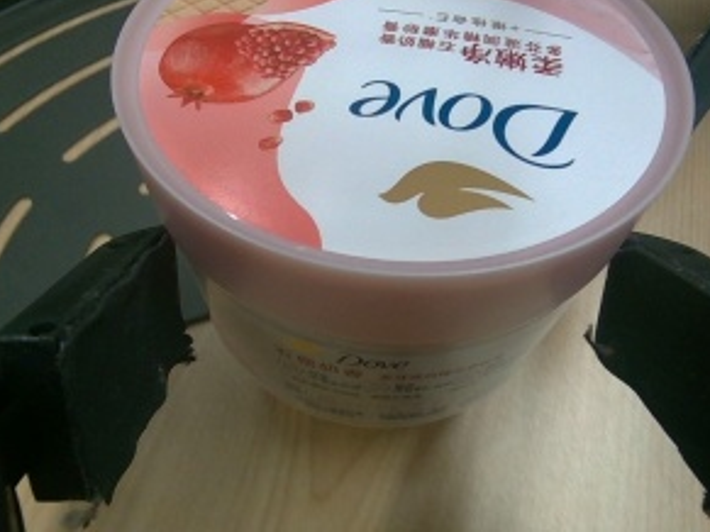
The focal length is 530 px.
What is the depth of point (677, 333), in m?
0.075
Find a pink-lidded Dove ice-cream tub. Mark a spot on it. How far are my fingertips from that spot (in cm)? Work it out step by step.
Where the fingertips would meet: pixel (386, 275), depth ≈ 11.4 cm
Pink-lidded Dove ice-cream tub: pixel (408, 130), depth ≈ 7.2 cm
Ahead = object depth - fingertip depth = 7.2 - 11.4 = -4.2 cm
Right of the fingertips ≈ -0.1 cm
Down from the fingertips ≈ -2.2 cm
Distance = √(ahead² + right² + down²) = √((-4.2)² + (-0.1)² + (-2.2)²) = 4.7 cm
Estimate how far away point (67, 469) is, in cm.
6.5
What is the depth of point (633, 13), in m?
0.084
